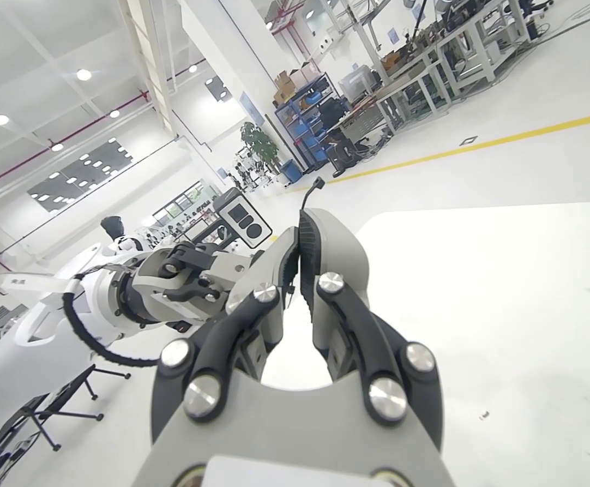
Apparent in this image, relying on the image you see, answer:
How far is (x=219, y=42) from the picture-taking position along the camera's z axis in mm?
4151

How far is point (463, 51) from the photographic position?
298.7 cm

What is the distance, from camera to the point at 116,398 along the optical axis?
2728 mm

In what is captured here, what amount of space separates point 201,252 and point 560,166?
81.46 inches

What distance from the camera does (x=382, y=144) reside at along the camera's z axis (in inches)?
150.13

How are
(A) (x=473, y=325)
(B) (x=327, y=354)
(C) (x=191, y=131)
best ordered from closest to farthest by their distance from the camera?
(B) (x=327, y=354), (A) (x=473, y=325), (C) (x=191, y=131)

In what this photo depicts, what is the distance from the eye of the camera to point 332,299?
8.2 cm

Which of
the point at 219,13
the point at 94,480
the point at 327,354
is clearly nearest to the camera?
the point at 327,354

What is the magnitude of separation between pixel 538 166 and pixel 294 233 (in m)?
2.11

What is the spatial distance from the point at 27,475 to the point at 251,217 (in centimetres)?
429.7

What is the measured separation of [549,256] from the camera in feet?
1.20

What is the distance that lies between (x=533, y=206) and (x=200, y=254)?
0.59 meters

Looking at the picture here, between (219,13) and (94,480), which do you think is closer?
(94,480)

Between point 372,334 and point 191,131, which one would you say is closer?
point 372,334

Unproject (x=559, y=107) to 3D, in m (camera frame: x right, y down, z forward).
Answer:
(2.023, -1.049, 1.755)

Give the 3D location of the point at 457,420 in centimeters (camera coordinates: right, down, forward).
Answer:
(18.9, 20.5, 29.9)

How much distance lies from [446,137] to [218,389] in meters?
3.28

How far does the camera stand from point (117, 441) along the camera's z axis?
208.2 centimetres

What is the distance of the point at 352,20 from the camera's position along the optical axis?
3316 millimetres

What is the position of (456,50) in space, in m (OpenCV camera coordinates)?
(2.184, -2.616, 3.054)

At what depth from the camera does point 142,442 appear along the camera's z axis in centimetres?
185.2

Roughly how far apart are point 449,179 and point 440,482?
2370 mm
